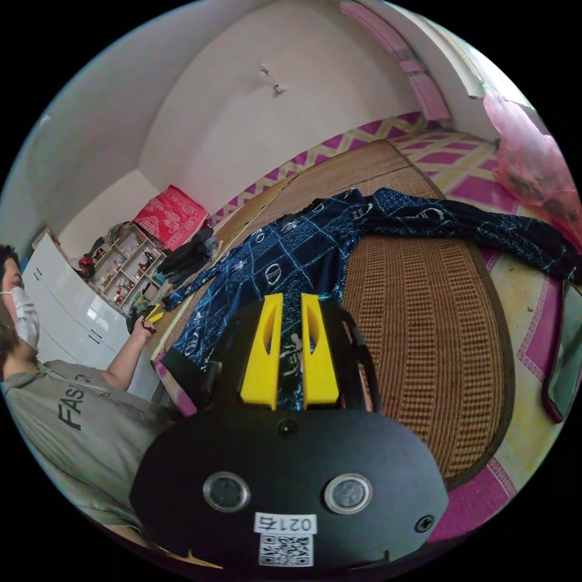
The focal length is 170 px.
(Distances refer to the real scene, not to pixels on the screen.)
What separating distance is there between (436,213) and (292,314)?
1.036 ft

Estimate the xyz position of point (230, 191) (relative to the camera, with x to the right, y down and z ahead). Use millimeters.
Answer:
(-861, -1431, 2056)

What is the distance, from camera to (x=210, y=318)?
469 millimetres

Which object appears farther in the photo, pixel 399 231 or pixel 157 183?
pixel 157 183

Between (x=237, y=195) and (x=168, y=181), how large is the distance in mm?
1470

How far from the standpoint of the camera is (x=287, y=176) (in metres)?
1.647

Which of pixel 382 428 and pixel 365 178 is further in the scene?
pixel 365 178

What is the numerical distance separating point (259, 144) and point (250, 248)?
1652 mm

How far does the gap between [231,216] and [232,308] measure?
1.947 meters

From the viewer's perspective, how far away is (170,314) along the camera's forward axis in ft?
2.510

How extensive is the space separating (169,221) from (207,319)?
2.599 m

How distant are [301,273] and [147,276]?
288.5 cm

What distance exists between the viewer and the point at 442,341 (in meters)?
0.137

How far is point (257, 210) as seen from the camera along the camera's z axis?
1.169 m

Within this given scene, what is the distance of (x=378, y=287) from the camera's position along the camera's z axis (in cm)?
23.3

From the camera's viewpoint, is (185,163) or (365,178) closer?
(365,178)

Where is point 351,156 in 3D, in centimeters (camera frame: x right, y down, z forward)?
(42.5, -99.0, 94.8)

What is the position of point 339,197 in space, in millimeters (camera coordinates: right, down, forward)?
(145, -296, 467)

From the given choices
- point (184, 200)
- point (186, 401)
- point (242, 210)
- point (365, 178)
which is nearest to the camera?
point (186, 401)

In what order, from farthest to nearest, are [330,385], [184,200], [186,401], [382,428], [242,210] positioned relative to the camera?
[184,200], [242,210], [186,401], [330,385], [382,428]

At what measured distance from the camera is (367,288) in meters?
0.244

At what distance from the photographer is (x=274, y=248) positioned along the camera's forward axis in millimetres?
501

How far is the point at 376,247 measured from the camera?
28.3cm
